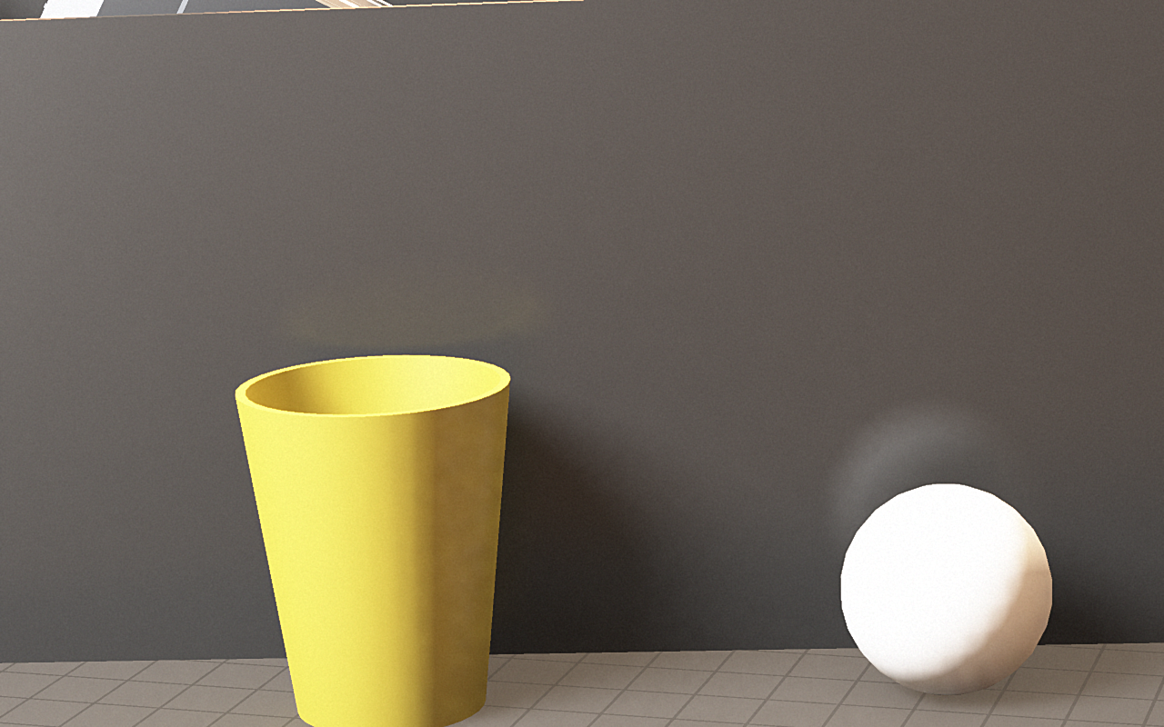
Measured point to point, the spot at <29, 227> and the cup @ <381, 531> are 0.174 meters apart.
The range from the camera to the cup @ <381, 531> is 0.906 meters.
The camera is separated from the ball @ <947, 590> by 0.908 meters.
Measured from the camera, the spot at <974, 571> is 0.909 meters away.
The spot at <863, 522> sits 0.984 meters from the camera.
